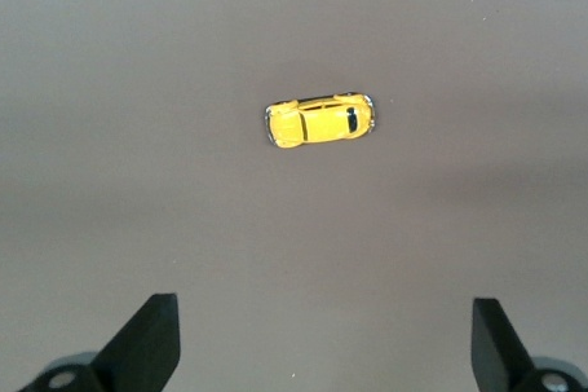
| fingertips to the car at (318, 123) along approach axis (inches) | 13.5 |
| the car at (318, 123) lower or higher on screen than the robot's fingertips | higher |
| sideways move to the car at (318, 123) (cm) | left by 3.0 |
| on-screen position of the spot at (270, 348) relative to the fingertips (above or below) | below |
